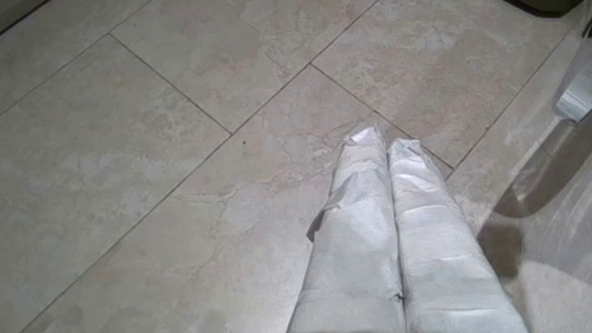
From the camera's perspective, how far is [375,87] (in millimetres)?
969

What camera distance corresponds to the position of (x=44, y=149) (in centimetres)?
94.1

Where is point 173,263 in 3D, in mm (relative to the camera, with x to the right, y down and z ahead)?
(-192, 155, 850)

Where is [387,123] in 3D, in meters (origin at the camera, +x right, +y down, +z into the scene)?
(0.167, -0.078, 0.940)

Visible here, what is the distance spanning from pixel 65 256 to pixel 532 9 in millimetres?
975

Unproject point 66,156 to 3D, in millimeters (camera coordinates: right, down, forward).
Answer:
(-391, -16, 933)

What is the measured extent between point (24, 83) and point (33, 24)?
134 millimetres

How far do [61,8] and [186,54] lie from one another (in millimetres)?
275

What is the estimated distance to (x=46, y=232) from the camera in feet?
2.89

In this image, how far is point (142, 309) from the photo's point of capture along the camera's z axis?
0.82 m

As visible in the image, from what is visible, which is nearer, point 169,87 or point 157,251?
point 157,251

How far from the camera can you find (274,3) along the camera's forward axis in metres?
1.06

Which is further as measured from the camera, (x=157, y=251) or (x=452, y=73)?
(x=452, y=73)

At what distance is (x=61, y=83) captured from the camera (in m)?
0.99

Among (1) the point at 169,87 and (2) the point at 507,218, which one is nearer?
(2) the point at 507,218

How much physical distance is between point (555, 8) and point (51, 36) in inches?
38.35

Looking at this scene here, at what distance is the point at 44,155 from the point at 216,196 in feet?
1.01

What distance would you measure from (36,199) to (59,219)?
0.06 m

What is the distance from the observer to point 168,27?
1.04 m

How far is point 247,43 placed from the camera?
40.13 inches

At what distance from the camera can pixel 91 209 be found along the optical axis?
0.89m
